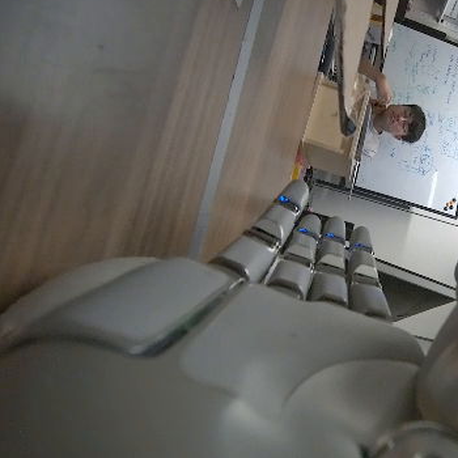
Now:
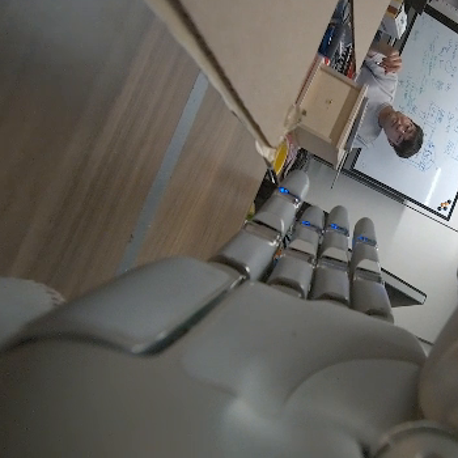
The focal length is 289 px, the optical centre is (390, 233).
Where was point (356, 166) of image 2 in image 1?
[358, 183]
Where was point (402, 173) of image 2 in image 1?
[403, 181]
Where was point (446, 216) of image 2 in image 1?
[453, 215]
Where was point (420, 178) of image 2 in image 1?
[421, 182]
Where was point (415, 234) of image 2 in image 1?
[425, 238]
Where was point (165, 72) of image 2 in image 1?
[206, 83]
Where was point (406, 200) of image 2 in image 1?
[411, 207]
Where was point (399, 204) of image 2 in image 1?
[405, 213]
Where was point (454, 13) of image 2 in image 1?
[428, 19]
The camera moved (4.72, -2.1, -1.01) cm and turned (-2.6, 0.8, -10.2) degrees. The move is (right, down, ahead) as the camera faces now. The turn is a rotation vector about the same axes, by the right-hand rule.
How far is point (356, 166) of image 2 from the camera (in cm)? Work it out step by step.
Same point in image 1: (358, 183)
Lens distortion: small, but non-square pixels can throw off triangulation
Depth by eye ≈ 197.2 cm
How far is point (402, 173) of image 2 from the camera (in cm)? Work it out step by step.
Same point in image 1: (403, 181)
Lens distortion: small
With the camera's turn undone = (403, 181) rotated by (2.6, -0.8, 10.2) degrees = (409, 170)
Shift in x = 409 − 402 = 7 px, too small to triangulate
Depth by eye ≈ 203.4 cm
